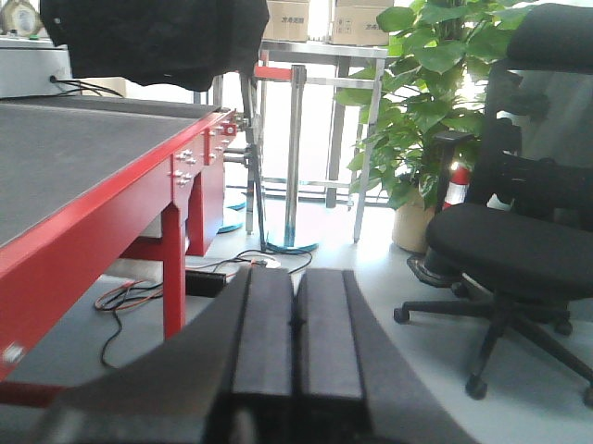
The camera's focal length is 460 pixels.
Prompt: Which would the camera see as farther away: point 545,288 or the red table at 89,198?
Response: point 545,288

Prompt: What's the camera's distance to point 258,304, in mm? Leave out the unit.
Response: 96

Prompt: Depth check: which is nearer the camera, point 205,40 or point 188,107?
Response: point 205,40

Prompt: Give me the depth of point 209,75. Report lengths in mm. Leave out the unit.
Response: 1182

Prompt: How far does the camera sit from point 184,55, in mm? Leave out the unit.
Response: 1122

